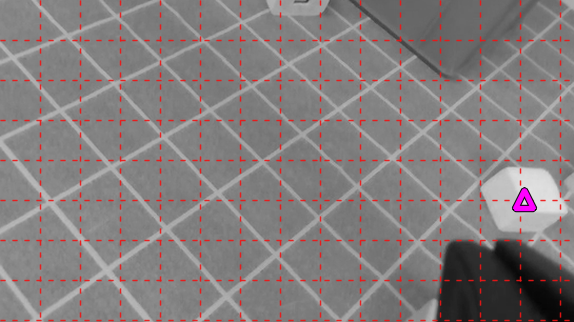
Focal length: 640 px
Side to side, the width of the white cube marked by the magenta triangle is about 4.5cm.
